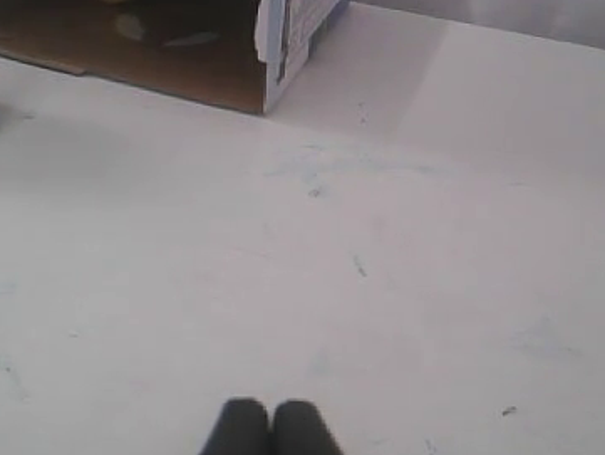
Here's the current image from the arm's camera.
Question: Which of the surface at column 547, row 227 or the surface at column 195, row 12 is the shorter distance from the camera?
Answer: surface at column 547, row 227

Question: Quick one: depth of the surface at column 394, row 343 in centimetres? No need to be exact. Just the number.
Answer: 39

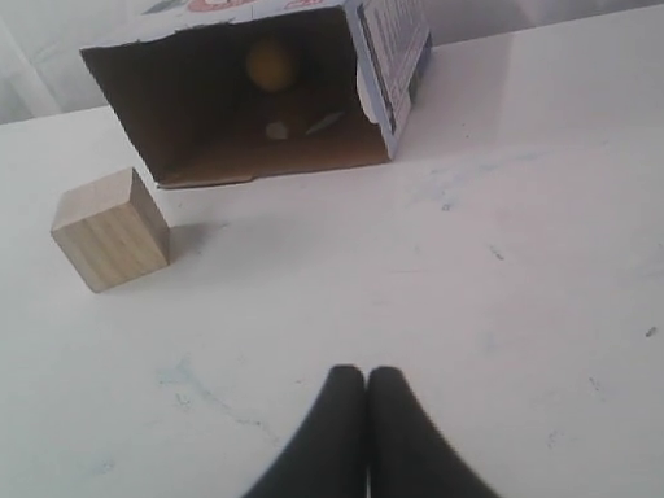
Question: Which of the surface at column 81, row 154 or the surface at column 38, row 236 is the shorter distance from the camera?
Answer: surface at column 38, row 236

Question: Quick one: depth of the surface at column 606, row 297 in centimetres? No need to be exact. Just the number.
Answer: 35

